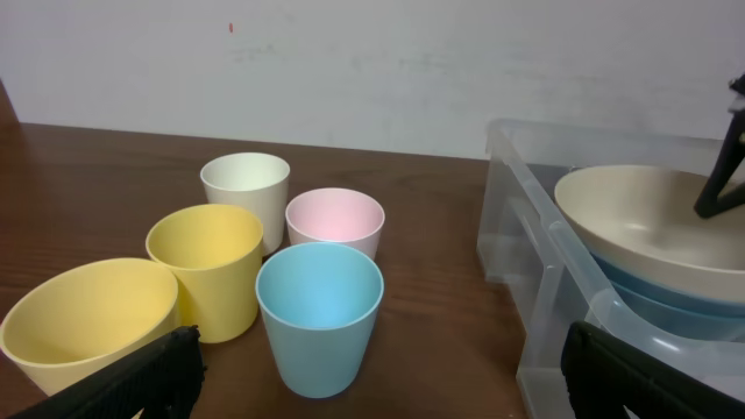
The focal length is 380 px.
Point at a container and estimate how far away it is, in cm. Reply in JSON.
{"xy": [544, 149], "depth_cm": 37.2}
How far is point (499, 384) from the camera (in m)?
0.275
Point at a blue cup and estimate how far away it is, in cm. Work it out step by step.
Location: (319, 279)
Edge pixels: (307, 243), (347, 385)
Size in pixels = sqrt((347 - 307)^2 + (385 - 243)^2) = 148 px
True size: about 9.9 cm
Distance = focal length * true size / size in pixels = 380 * 9.9 / 148 = 25.4 cm
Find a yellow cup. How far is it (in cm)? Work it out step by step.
Location: (203, 242)
Edge pixels: (189, 207), (249, 326)
Size in pixels = sqrt((249 - 189)^2 + (326 - 207)^2) = 133 px
True size: about 10.1 cm
Distance = focal length * true size / size in pixels = 380 * 10.1 / 133 = 28.9 cm
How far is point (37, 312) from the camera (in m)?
0.203
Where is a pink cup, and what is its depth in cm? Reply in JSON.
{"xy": [332, 214], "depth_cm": 33.5}
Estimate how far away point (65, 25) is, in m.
0.528
